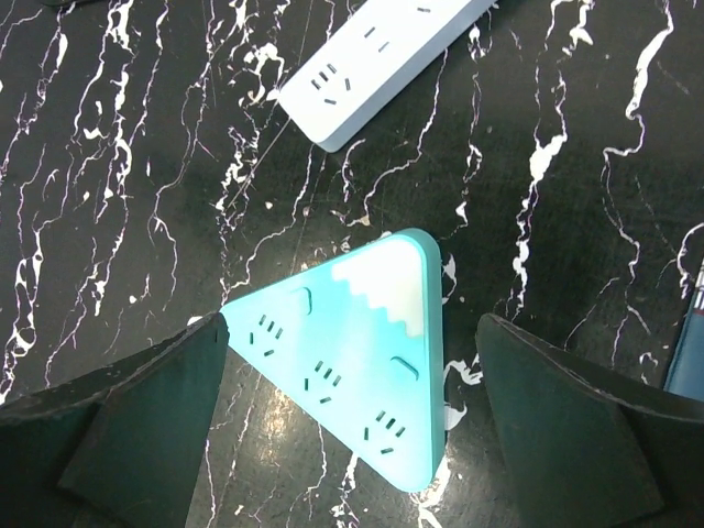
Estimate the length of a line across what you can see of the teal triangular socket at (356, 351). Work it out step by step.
Physical size: about 12.7 cm
Opposite edges: (320, 265), (415, 491)
Size in the image = sqrt((415 - 320)^2 + (491 - 265)^2) = 245 px
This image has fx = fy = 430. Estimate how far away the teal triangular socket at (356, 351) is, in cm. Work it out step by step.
Depth = focal length * physical size / size in the image = 430 * 12.7 / 245 = 22.3 cm
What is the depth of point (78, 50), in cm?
33.4
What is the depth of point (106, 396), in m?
0.080
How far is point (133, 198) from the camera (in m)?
0.314
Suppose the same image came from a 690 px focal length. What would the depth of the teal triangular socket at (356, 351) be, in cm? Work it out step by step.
Depth = focal length * physical size / size in the image = 690 * 12.7 / 245 = 35.8 cm
